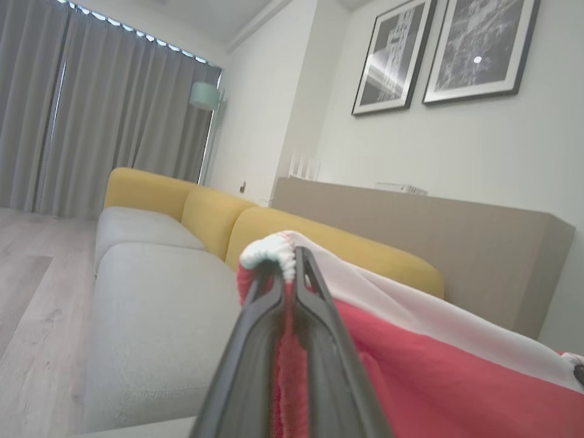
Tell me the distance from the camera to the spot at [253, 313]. roughly 7 cm
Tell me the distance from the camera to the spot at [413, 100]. roughly 155 cm
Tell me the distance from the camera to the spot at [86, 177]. roughly 308 cm
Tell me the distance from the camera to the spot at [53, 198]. roughly 295 cm
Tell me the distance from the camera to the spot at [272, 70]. roughly 240 cm
